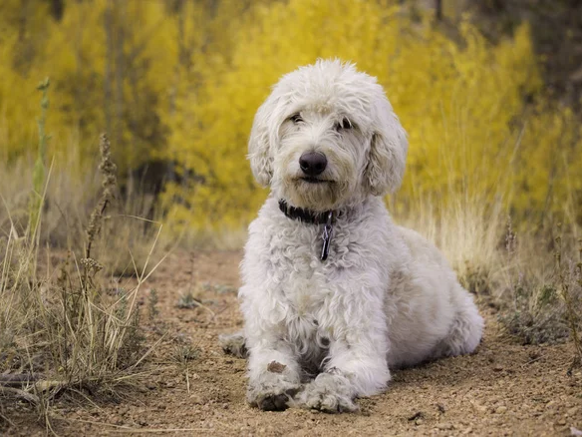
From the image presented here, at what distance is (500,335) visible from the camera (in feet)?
18.1

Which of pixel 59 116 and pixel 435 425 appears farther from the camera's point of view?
pixel 59 116

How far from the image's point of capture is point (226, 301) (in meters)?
6.55

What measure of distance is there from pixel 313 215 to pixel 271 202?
0.31 meters

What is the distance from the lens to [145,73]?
2551cm

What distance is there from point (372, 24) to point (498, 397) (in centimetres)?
1095

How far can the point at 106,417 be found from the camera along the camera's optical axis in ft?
11.4

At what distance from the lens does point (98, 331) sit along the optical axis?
12.6 ft

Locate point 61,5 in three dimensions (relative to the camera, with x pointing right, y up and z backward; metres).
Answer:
(-11.05, 10.24, -32.92)

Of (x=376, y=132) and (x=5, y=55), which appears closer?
(x=376, y=132)

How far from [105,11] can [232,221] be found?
34.1 ft

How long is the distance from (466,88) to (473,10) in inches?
714

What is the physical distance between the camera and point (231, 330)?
5471 millimetres

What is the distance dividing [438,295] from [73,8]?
23.8 m

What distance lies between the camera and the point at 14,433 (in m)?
3.19

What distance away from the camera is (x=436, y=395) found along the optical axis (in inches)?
155

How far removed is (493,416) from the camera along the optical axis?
11.5ft

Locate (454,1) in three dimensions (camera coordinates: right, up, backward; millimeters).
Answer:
(8472, 11202, -35276)

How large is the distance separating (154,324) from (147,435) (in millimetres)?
1718

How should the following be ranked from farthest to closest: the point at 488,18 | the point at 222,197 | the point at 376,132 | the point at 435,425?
the point at 488,18 → the point at 222,197 → the point at 376,132 → the point at 435,425

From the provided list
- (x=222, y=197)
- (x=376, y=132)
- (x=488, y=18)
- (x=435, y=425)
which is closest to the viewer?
(x=435, y=425)

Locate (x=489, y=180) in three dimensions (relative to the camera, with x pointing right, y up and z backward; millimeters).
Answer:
(2666, 515, -9152)

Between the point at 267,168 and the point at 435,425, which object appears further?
the point at 267,168
